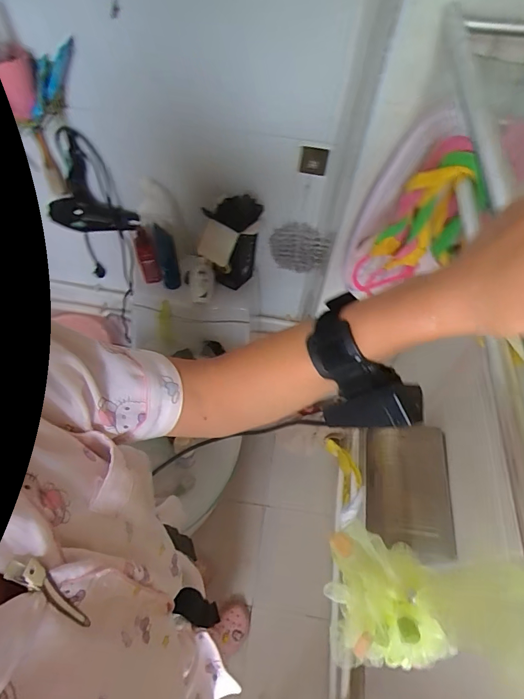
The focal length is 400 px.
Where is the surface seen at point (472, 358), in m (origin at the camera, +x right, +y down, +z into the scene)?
(0.465, 0.019, 0.887)

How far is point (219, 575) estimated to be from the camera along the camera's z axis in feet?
4.499

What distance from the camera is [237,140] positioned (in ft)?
2.905

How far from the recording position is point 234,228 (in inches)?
36.13

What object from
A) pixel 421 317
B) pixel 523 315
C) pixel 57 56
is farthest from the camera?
pixel 57 56

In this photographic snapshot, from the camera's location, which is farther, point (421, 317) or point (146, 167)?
point (146, 167)

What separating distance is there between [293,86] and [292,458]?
1133 millimetres

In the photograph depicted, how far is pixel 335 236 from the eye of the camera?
102.7 centimetres

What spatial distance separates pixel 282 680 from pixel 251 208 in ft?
4.345

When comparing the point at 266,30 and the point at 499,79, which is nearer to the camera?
the point at 499,79

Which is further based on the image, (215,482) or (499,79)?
(215,482)

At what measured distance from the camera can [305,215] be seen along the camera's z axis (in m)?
1.008

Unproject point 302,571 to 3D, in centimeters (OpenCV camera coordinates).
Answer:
(13.4, 74.1, 134.3)

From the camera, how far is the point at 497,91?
49.4 centimetres

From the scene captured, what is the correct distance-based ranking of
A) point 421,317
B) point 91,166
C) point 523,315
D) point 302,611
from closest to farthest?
point 523,315
point 421,317
point 91,166
point 302,611

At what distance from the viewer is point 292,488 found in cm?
144.0

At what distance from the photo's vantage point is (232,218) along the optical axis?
922mm

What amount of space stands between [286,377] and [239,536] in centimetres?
130.1

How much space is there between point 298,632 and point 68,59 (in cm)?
159.1

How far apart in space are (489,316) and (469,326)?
0.014 m

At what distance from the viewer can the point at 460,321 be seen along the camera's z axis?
0.233m

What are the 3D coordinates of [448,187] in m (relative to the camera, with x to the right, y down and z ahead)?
(0.220, -0.190, 0.473)

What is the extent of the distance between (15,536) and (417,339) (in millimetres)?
253
